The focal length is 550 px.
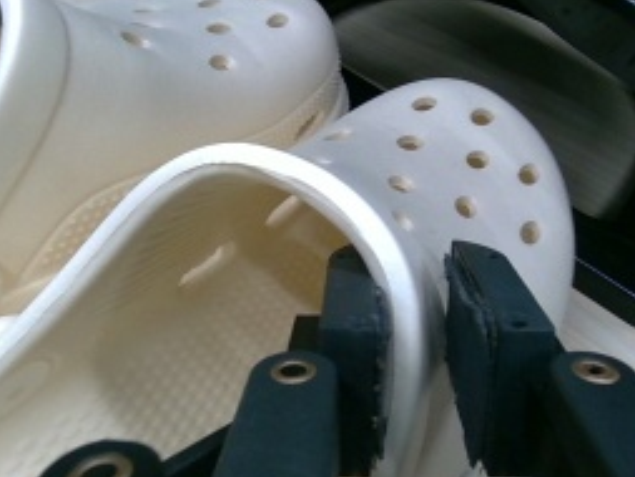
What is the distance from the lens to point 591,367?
6.7 cm

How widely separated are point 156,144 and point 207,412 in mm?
76

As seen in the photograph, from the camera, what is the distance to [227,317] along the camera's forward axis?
170mm

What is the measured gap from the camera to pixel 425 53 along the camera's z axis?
1.027 ft

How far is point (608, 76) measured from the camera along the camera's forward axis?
0.320 m

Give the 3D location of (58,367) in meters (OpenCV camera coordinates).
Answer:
(-0.053, 0.027, 0.117)

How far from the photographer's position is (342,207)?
9.2 cm

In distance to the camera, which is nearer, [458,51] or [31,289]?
[31,289]

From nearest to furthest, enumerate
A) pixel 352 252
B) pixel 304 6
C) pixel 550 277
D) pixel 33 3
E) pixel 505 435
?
pixel 505 435, pixel 352 252, pixel 33 3, pixel 550 277, pixel 304 6

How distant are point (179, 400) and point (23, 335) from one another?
6.1cm

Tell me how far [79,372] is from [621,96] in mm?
317

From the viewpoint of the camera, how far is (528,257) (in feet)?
0.480

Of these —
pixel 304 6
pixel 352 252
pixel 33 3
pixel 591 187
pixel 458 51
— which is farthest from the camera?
pixel 458 51

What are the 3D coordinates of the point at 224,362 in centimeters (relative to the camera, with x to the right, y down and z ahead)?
(-2.7, 3.7, 16.6)

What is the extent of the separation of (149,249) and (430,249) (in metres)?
0.060

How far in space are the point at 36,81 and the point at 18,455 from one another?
0.256 feet

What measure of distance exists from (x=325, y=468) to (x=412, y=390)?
3.2 centimetres

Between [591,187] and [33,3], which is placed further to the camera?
[591,187]

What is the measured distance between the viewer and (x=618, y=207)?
0.244m

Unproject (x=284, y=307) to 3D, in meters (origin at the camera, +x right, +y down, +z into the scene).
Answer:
(-0.010, 0.022, 0.177)

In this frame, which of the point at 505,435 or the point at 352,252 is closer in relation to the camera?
the point at 505,435

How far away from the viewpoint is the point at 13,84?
119 mm

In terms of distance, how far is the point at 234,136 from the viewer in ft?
0.577
